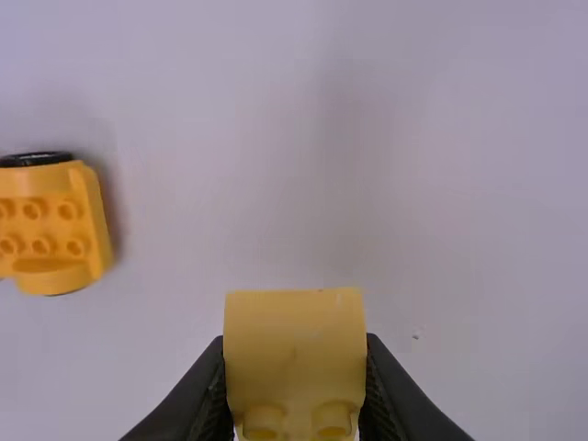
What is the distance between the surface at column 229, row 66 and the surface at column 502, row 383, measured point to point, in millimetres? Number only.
202
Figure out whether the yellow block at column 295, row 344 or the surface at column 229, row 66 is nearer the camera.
yellow block at column 295, row 344
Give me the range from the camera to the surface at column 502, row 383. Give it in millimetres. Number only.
184
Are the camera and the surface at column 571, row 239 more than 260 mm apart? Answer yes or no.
No
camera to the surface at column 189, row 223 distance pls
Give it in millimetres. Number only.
170
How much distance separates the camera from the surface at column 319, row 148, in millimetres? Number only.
154
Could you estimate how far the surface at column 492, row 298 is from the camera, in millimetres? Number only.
169
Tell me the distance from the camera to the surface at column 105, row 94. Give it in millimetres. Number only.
154
